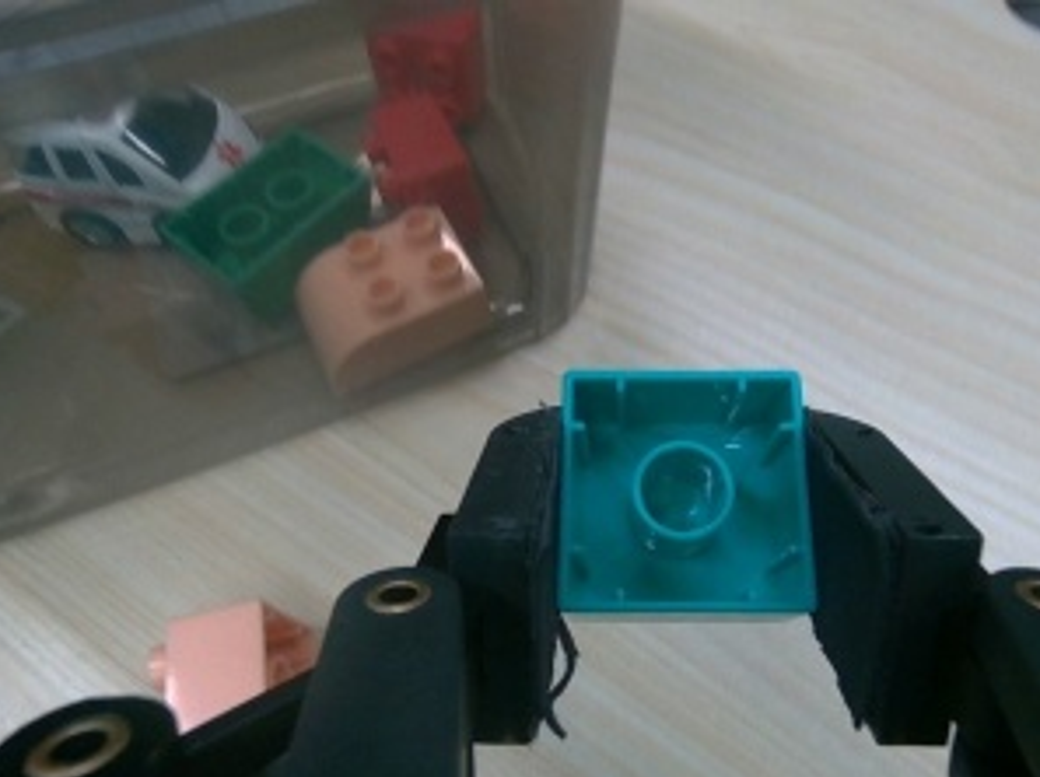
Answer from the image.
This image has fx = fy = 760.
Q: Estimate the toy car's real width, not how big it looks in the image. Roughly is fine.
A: approximately 37 mm
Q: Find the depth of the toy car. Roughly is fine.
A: approximately 204 mm
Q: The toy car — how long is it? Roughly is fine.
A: approximately 63 mm
